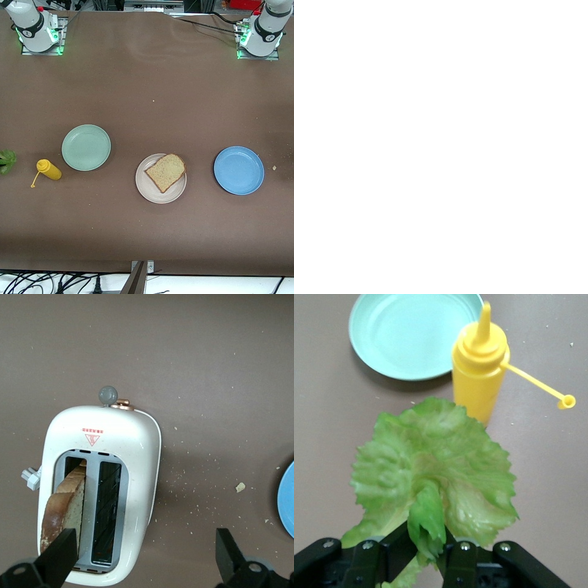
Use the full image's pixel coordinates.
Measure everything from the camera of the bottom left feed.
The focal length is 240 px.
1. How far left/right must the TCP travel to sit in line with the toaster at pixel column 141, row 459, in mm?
left: 14 millimeters
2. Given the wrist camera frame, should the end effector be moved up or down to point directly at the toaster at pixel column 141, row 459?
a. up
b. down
a. up
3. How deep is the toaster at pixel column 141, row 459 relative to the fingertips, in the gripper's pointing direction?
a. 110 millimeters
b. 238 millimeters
a. 110 millimeters
